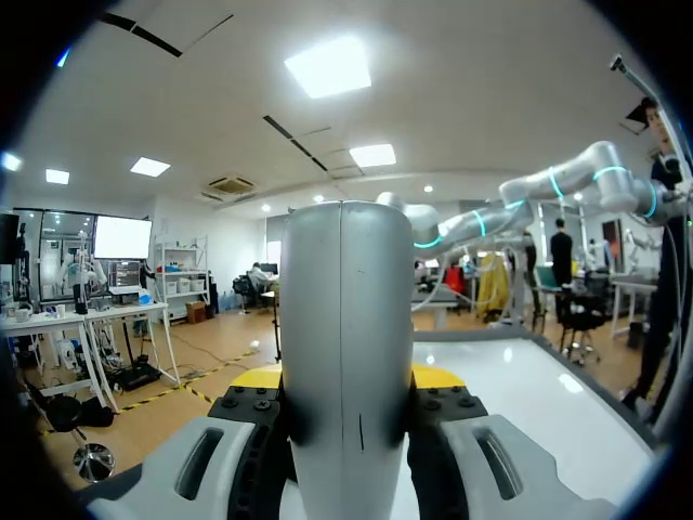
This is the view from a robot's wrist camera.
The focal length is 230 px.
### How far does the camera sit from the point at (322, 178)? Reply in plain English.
Looks like 392 centimetres.

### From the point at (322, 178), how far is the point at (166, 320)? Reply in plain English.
341 centimetres or so.

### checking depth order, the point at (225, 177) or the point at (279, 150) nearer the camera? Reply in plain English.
The point at (279, 150) is closest.

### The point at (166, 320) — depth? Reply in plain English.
Looks like 137 centimetres.

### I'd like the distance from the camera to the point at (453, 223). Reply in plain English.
Estimated at 66 centimetres.

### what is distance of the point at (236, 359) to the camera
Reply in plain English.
Its depth is about 222 centimetres.

